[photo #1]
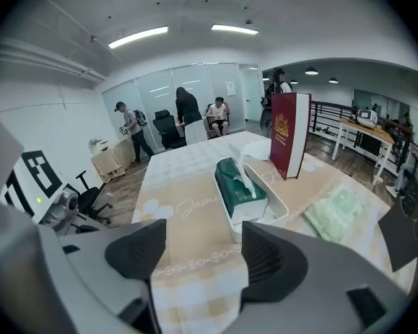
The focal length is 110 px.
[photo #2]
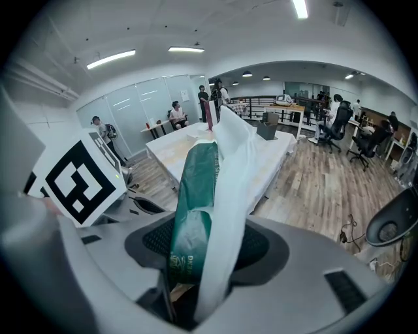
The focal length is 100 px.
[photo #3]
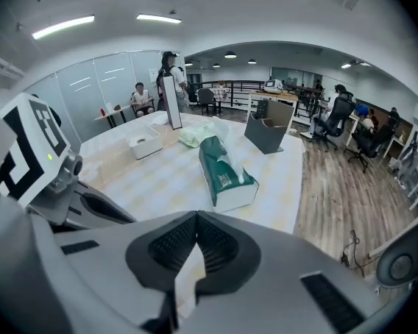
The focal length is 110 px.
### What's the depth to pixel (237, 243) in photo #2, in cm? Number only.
7.0

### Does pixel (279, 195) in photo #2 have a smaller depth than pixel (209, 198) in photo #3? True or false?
false

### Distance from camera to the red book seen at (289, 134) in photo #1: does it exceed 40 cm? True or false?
false

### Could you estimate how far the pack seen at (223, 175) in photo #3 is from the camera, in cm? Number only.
18.9

